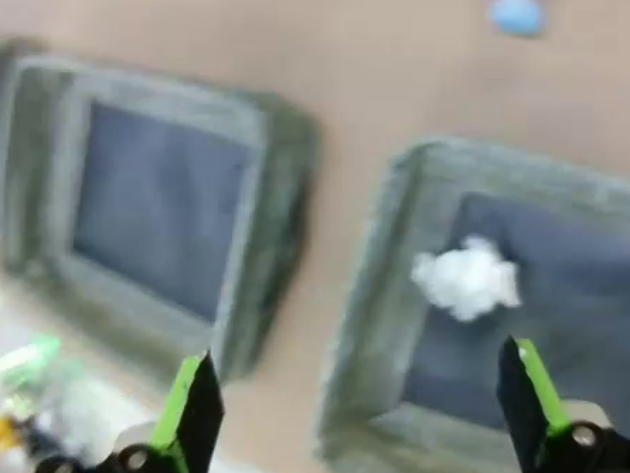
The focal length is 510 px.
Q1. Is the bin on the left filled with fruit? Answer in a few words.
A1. No, it looks empty.

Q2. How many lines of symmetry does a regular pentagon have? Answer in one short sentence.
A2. A regular pentagon has five lines of symmetry.

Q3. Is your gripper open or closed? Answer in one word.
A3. Open

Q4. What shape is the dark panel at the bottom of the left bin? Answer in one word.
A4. Rectangular

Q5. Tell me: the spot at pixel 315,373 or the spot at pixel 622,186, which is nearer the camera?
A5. The spot at pixel 622,186.

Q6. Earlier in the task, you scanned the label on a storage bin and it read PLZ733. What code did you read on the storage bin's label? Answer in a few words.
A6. It was PLZ733.

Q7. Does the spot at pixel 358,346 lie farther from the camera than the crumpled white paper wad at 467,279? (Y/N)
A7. Y.

